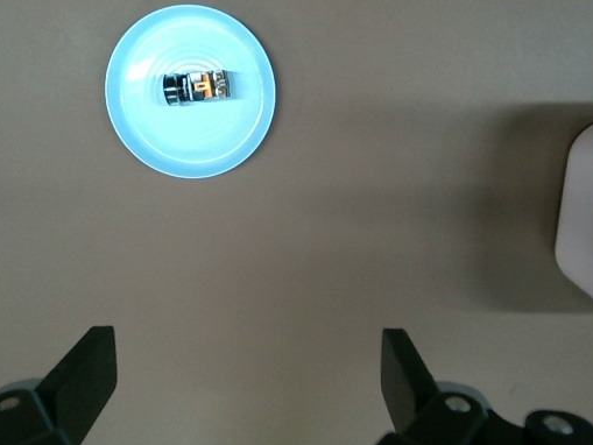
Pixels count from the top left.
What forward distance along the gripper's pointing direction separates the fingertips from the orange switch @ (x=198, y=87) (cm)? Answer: 31.9 centimeters.
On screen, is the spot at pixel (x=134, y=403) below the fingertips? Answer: Yes.
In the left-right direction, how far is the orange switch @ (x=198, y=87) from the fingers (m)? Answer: Left 0.072 meters.
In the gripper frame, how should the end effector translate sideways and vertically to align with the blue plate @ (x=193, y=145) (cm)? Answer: Left 8.5 centimeters / up 7.3 centimeters.
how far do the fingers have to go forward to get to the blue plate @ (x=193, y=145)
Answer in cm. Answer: 35.7 centimeters.
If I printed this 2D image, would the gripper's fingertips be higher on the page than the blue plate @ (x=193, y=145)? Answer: No.
